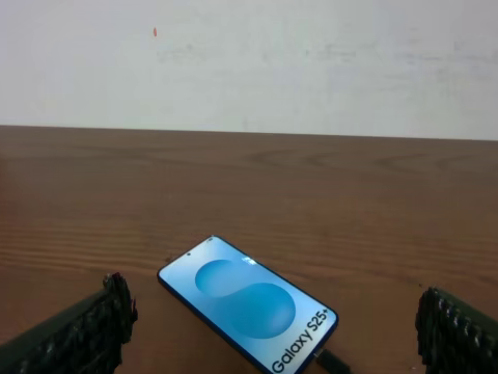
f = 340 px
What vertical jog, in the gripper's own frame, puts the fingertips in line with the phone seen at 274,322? down by 14.3cm
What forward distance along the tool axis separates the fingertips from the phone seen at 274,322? about 12.3cm
